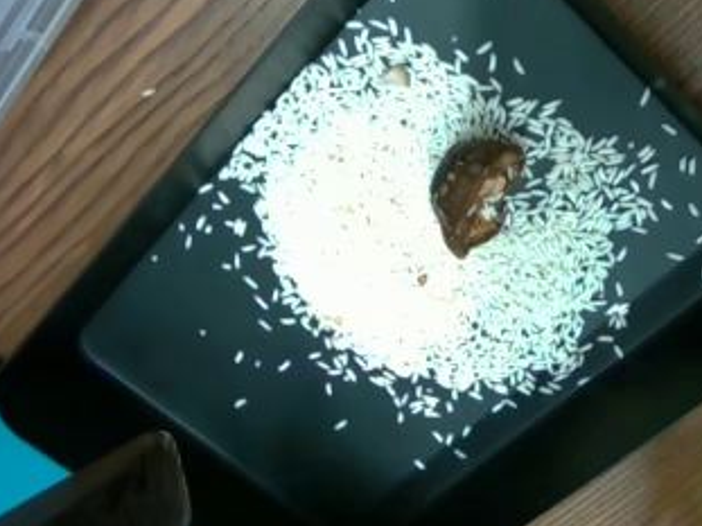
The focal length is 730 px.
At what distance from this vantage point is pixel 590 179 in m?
0.255

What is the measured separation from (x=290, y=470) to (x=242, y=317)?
0.274 feet

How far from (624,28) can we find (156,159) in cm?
18.1

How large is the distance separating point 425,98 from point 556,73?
47mm

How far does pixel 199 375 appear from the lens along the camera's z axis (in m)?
0.340

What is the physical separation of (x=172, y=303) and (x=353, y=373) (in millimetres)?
80

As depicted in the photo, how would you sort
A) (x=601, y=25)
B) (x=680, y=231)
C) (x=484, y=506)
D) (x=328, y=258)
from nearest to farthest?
(x=601, y=25) < (x=680, y=231) < (x=328, y=258) < (x=484, y=506)

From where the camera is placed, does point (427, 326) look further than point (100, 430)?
No

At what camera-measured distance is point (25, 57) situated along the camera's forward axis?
0.284 meters

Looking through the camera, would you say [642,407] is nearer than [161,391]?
Yes

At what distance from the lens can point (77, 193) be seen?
31.2cm

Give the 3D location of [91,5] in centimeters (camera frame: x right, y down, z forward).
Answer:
(-9.0, -9.1, 27.3)

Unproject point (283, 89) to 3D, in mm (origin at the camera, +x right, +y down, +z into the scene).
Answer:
(-23, -62, 268)

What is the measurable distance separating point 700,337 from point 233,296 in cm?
18.7

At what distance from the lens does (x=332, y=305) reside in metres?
0.306

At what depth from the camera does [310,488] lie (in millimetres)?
359

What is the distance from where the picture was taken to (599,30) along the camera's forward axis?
0.758 feet

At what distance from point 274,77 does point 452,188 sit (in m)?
0.079

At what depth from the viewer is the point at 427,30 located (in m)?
0.244

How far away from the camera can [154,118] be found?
0.948 feet

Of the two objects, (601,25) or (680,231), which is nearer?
(601,25)

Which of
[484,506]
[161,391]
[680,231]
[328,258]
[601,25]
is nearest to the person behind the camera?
[601,25]

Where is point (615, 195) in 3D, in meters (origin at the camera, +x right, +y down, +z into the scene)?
(0.097, -0.024, 0.256)
